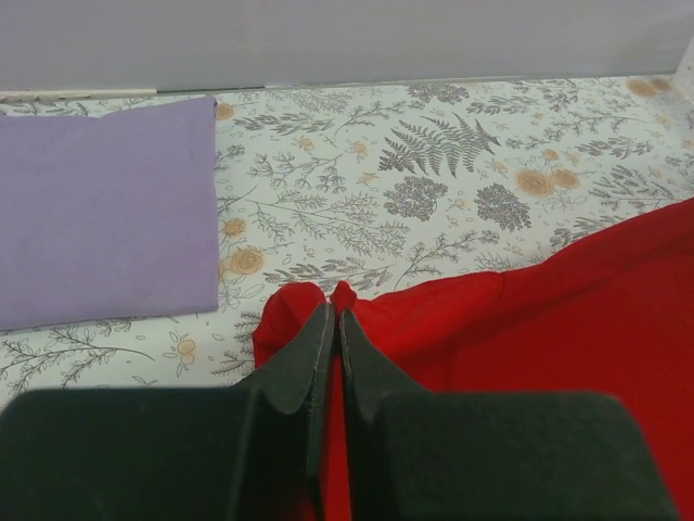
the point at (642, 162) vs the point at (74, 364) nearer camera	point at (74, 364)
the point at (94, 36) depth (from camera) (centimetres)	44.2
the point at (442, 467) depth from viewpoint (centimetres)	3.0
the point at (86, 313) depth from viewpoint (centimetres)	31.1
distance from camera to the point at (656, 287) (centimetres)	38.0
